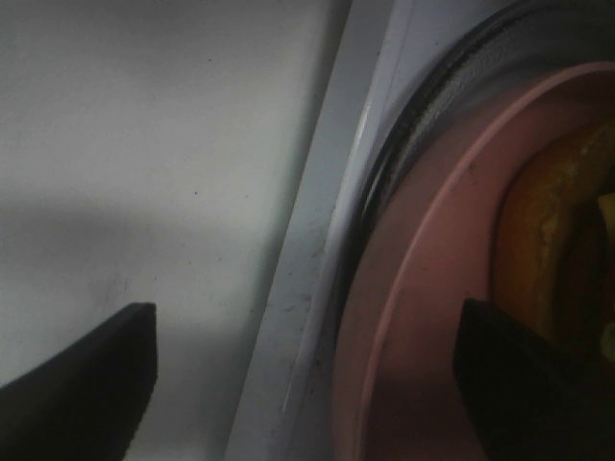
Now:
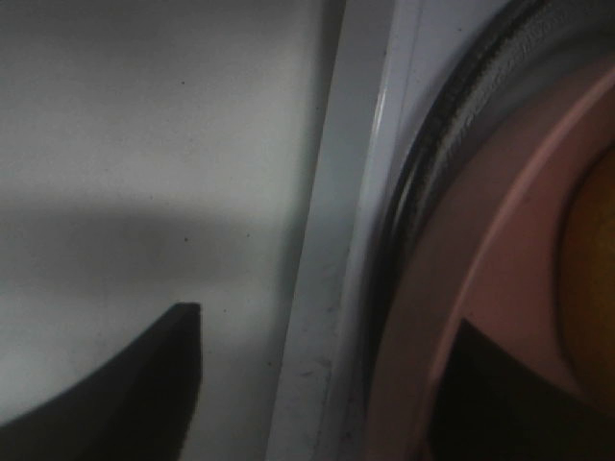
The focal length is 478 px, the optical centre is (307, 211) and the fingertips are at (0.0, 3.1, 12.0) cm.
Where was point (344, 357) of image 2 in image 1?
[322, 294]
